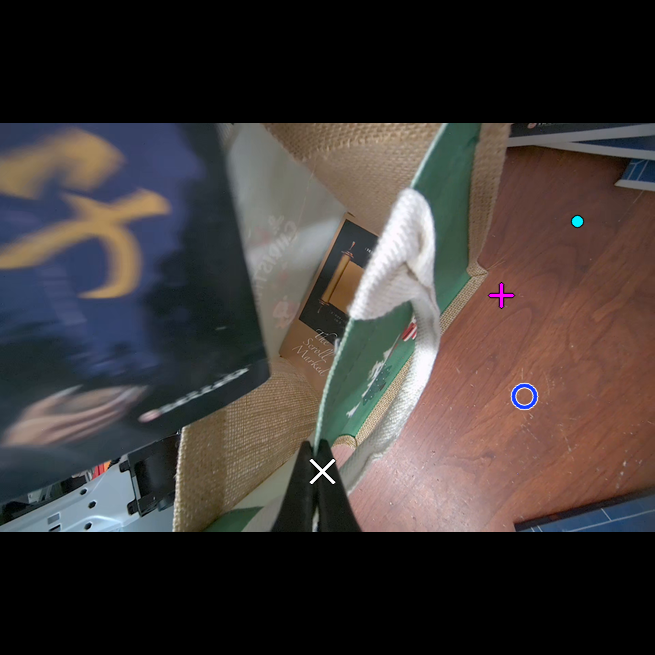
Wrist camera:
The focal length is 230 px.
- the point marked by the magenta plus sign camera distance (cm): 24
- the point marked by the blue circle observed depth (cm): 23
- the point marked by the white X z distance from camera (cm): 8
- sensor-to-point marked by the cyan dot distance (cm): 21
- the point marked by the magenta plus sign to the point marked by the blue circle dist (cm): 10
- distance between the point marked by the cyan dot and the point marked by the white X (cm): 31
